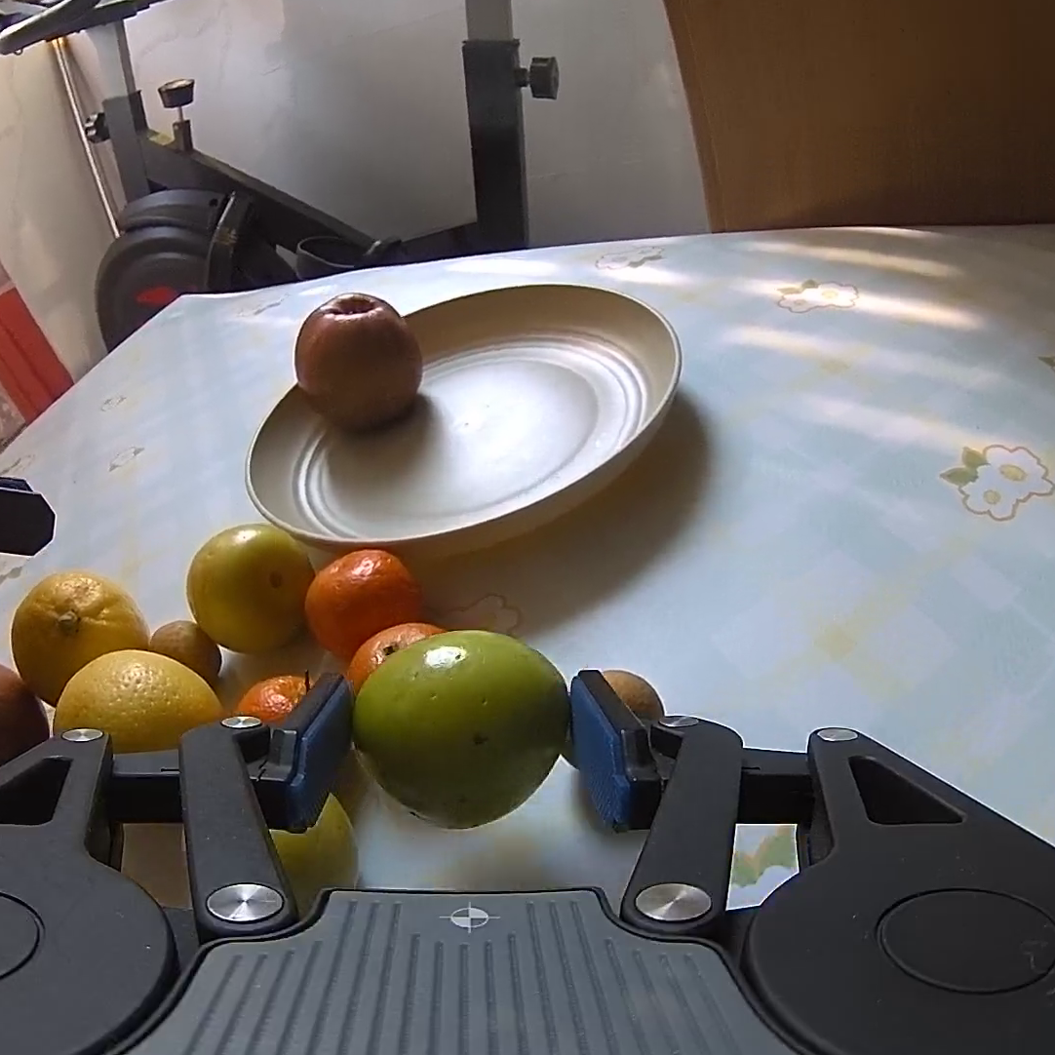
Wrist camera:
the green apple real width	4cm
larger camera distance the green apple or the yellow-green fruit	The yellow-green fruit
more remote of the exercise bike and the cream plate	The exercise bike
